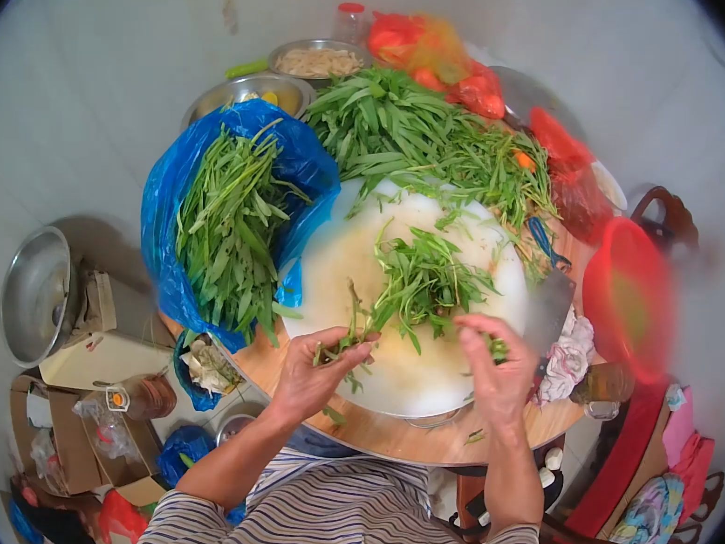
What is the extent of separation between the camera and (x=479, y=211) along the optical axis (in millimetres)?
510

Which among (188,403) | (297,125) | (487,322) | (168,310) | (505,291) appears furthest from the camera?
(188,403)

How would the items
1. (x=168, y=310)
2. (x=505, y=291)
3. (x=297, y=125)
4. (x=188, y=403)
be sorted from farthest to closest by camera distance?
(x=188, y=403), (x=505, y=291), (x=297, y=125), (x=168, y=310)

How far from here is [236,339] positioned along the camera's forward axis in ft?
1.286

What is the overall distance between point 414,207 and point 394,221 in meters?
0.054

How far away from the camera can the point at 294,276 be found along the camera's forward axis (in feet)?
1.413

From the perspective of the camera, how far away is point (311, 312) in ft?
1.320

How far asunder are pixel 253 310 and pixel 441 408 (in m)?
0.319

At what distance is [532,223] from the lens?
0.540 m

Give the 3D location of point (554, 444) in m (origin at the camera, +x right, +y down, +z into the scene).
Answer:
(0.630, 0.552, 0.646)

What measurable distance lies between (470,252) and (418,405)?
271mm

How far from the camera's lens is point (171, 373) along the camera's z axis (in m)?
0.990

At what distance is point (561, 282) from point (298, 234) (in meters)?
0.511

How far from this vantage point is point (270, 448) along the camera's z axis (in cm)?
28.8

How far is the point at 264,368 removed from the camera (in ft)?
1.306

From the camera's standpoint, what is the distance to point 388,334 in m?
0.412

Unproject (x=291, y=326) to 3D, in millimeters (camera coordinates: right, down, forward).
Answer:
(-101, 77, 397)

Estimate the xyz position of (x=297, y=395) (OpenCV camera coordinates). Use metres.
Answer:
(-0.067, 0.128, 0.273)

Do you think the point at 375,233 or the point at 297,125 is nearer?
the point at 297,125

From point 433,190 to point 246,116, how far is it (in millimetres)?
353

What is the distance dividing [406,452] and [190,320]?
0.373 metres

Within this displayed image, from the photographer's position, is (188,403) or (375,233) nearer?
(375,233)
